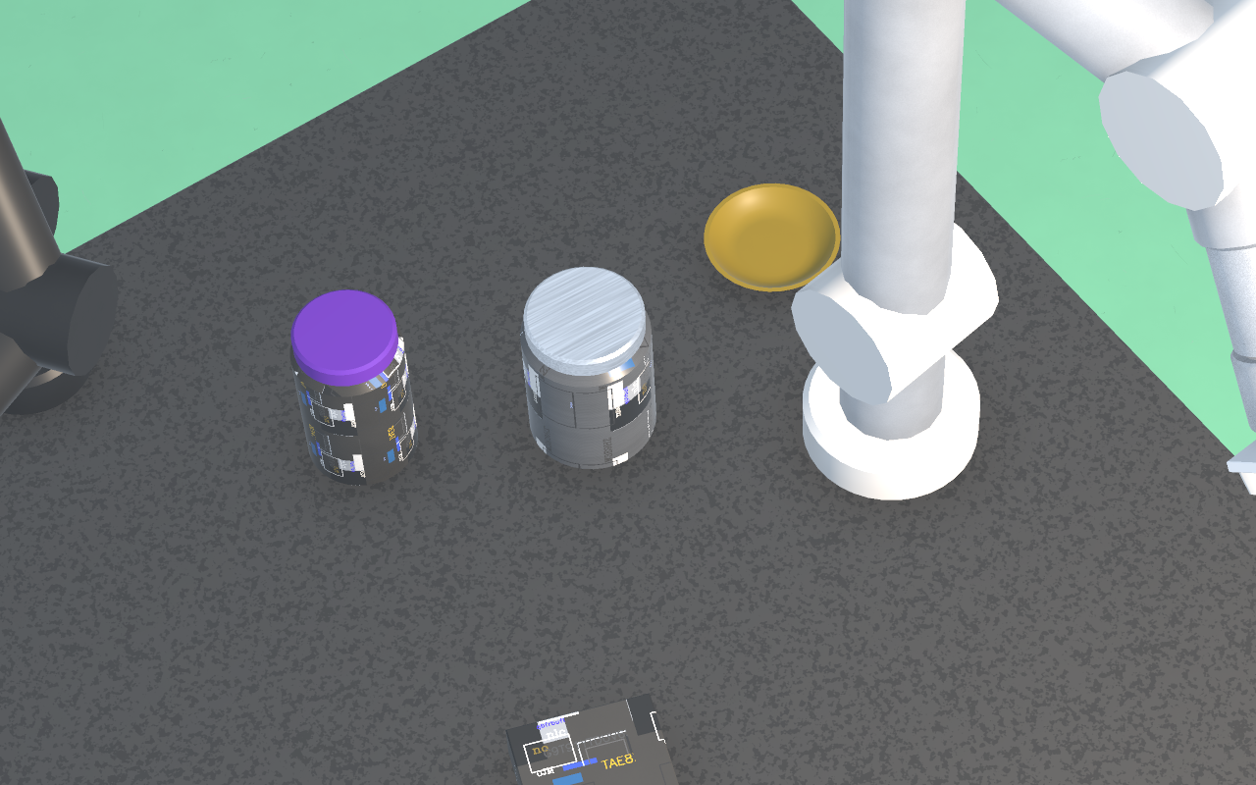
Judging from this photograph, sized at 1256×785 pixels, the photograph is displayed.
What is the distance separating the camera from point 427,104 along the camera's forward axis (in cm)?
230.0

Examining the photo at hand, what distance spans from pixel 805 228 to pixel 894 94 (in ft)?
1.295

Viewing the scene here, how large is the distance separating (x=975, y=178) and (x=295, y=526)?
3.652ft

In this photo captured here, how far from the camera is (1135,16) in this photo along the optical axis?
1703mm

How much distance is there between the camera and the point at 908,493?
2101 millimetres

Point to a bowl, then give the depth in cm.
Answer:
(771,236), 222.2 cm

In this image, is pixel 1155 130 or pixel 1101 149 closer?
pixel 1155 130

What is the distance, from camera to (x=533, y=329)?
2055mm

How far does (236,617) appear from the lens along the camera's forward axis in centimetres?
208.2

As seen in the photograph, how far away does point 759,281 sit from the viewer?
7.225 feet

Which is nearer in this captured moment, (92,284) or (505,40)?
(92,284)

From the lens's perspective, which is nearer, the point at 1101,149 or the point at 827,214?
the point at 827,214

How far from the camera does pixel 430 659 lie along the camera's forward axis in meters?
2.060

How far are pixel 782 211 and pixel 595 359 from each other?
243mm

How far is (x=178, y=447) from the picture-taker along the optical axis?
215.3 cm

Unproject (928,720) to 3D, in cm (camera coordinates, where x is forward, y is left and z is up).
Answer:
(202.4, -17.2, -18.8)

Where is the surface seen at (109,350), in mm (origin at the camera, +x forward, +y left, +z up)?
(2197, 322, 26)

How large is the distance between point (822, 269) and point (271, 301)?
0.345m
